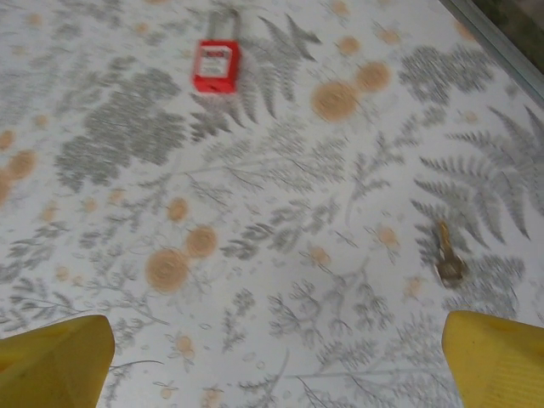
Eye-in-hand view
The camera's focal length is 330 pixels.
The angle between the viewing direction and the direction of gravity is 15 degrees.
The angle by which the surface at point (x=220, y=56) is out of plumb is 89 degrees.
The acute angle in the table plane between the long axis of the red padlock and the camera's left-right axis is 87 degrees.
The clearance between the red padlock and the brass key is 212 millimetres.
